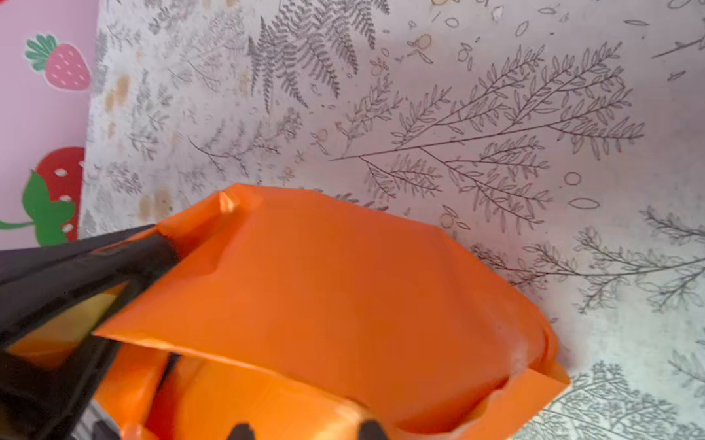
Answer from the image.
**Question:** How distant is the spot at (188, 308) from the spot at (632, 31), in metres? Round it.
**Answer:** 0.21 m

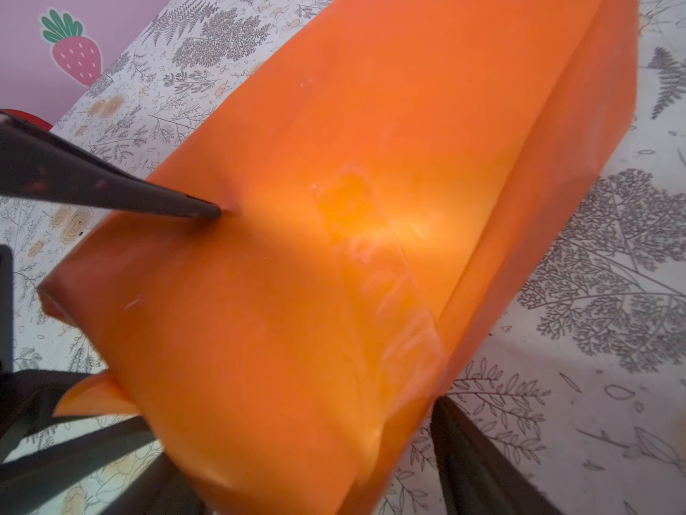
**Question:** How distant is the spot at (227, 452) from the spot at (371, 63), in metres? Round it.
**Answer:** 0.14 m

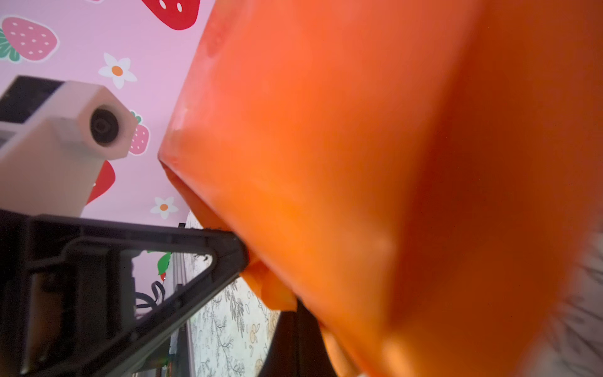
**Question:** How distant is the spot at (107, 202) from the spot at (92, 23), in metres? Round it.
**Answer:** 0.36 m

